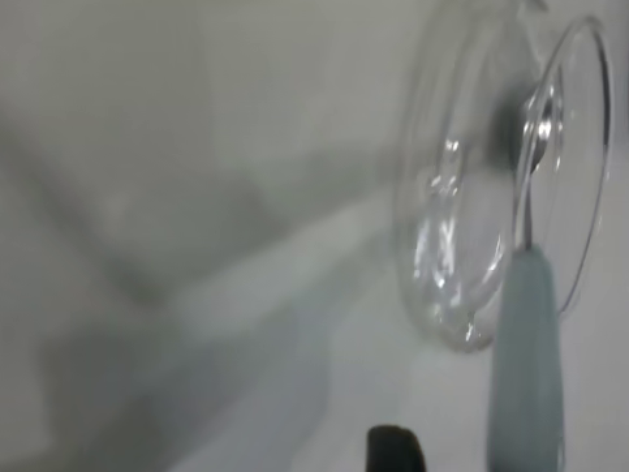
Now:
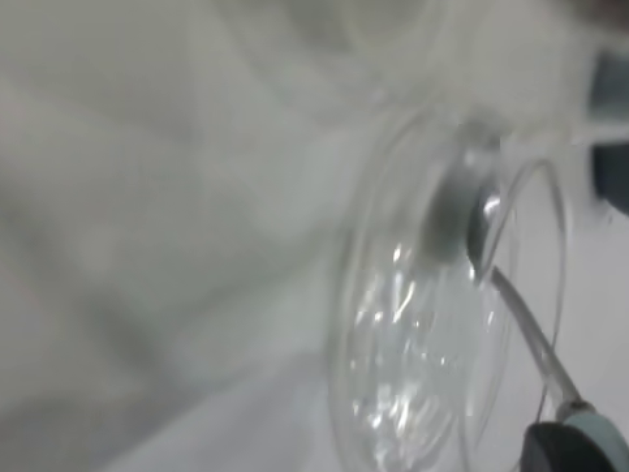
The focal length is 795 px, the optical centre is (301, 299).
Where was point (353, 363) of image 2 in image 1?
[423, 213]
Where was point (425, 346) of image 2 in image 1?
[481, 220]
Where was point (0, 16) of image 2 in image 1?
out of view
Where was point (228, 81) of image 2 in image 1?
out of view
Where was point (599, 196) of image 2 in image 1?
out of view
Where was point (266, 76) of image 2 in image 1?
out of view
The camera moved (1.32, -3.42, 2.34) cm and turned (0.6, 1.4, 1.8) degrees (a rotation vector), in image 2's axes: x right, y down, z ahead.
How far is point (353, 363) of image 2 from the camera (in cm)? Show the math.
Match in image 1: (423, 213)
Lens distortion: small
With the camera's turn undone = (423, 213) rotated by (-0.6, -1.4, -1.8) degrees = (400, 218)
Disparity in y = 218 - 363 = -145 px
Pixels from centre = 218 - 299 = -81 px
Depth = (focal length * move down - pixels from centre * move ahead) / disparity = (795 * (-3.42) - (-81) * 2.34) / (-145) = (-2718.9 - (-189.54)) / (-145) = -2529.36 / (-145) = 17.4 cm
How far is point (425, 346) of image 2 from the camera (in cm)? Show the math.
Match in image 1: (481, 220)
Lens distortion: small
With the camera's turn undone = (481, 220) rotated by (-0.6, -1.4, -1.8) degrees = (458, 224)
Disparity in y = 224 - 346 = -122 px
Pixels from centre = 224 - 299 = -75 px
Depth = (focal length * move down - pixels from centre * move ahead) / disparity = (795 * (-3.42) - (-75) * 2.34) / (-122) = (-2718.9 - (-175.5)) / (-122) = -2543.4 / (-122) = 20.8 cm
